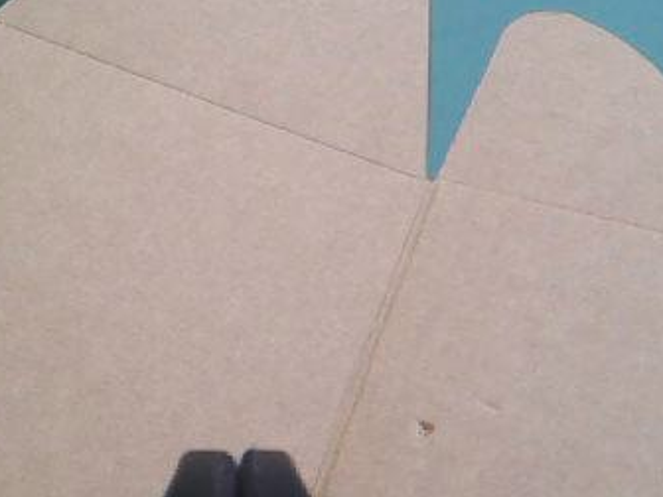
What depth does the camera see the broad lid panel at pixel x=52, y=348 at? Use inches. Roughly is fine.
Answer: 13 in
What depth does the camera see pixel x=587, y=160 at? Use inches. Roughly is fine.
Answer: 14 in
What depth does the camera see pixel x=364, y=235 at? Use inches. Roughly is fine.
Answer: 14 in
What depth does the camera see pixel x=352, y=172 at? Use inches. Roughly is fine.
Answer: 14 in
